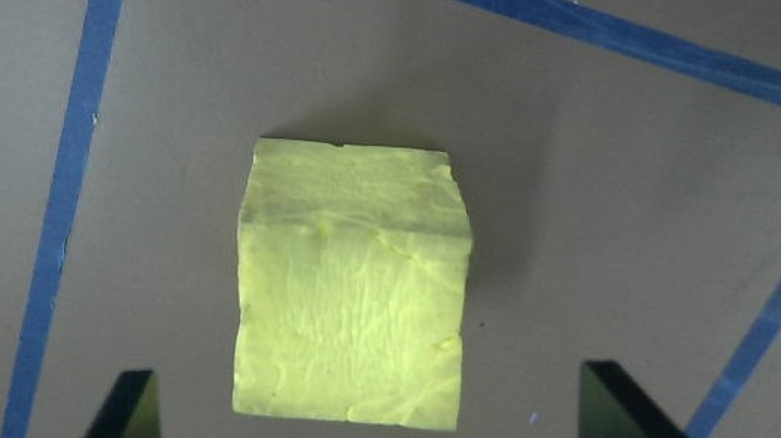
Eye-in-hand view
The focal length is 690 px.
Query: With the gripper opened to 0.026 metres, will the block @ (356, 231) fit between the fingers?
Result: no
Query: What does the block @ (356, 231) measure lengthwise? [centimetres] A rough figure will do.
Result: 8
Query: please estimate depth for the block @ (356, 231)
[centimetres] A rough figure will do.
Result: 17
